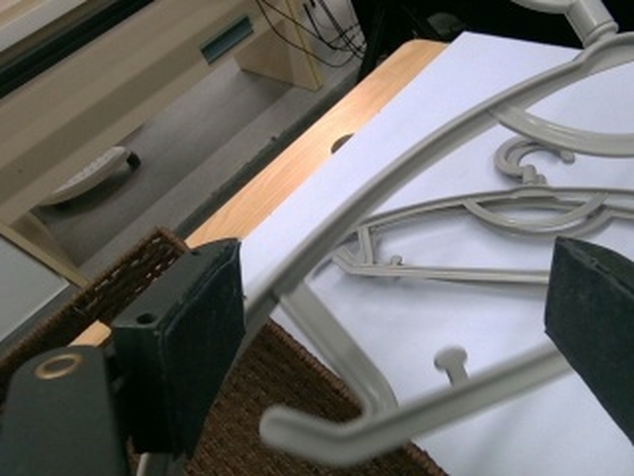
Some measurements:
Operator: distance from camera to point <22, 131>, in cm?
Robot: approximately 123.0 centimetres
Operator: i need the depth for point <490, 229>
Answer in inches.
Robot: approximately 15.3 inches
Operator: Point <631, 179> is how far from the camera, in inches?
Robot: approximately 14.6 inches
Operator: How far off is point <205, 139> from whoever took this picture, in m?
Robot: approximately 1.867 metres
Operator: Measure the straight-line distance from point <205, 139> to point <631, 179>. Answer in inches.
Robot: approximately 67.6 inches
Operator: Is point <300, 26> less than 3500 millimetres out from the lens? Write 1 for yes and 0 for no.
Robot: 1
